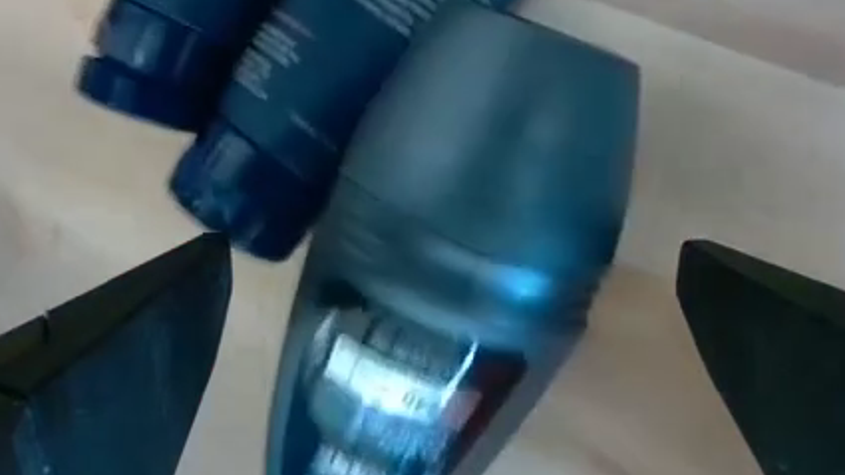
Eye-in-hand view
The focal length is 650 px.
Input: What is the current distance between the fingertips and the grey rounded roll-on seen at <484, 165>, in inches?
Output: 1
